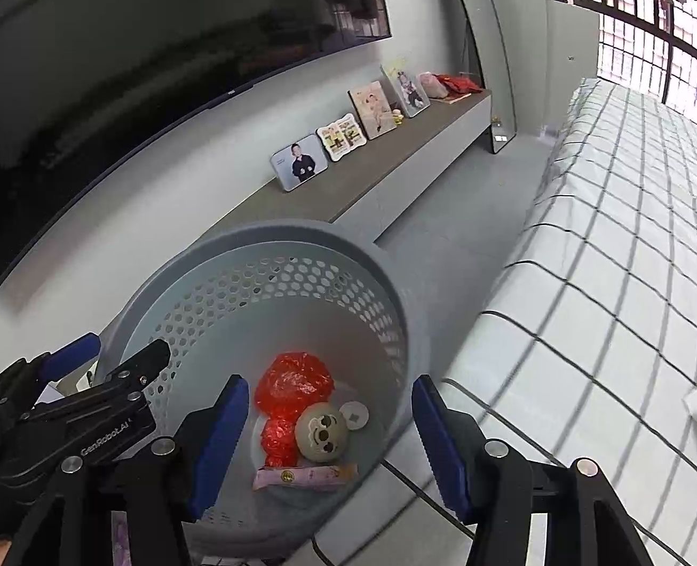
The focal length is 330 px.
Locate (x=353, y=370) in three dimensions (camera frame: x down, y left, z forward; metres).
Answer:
(0.104, -0.006, 0.382)

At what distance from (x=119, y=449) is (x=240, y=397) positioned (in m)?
0.070

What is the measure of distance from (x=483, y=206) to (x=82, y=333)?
60.03 inches

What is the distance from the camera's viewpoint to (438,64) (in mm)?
1400

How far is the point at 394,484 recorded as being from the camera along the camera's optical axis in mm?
114

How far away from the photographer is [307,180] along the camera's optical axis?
3.098ft

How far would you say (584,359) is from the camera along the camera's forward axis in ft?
0.435

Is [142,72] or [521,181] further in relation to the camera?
[521,181]

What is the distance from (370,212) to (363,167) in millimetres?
149

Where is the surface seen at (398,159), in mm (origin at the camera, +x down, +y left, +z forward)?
(-385, -159, 962)

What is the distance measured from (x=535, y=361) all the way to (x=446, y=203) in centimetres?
132.1

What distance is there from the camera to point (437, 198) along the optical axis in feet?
4.547

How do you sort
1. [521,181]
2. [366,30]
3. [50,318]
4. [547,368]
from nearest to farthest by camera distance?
1. [547,368]
2. [50,318]
3. [366,30]
4. [521,181]

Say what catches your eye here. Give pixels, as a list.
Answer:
- checked bed [622,242]

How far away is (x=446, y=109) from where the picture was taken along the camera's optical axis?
1.209 metres

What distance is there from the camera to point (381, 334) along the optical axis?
0.913ft

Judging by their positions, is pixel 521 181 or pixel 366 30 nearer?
pixel 366 30

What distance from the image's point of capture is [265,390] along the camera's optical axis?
372mm
